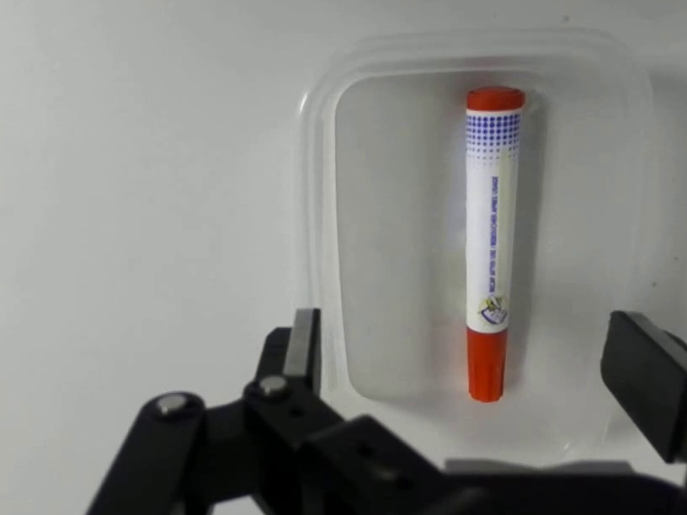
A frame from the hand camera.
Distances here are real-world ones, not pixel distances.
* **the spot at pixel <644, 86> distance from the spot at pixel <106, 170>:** 8.3 in
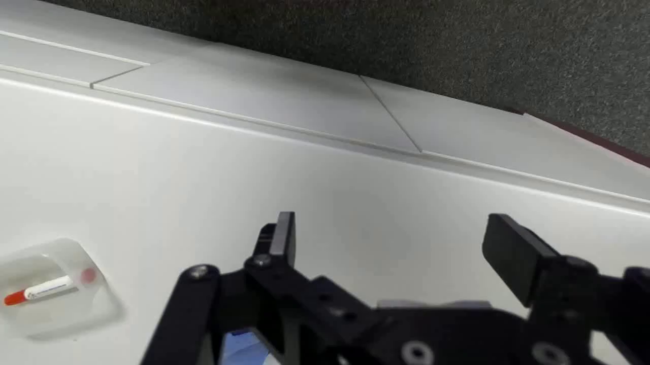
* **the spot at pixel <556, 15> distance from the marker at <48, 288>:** 59.8 in
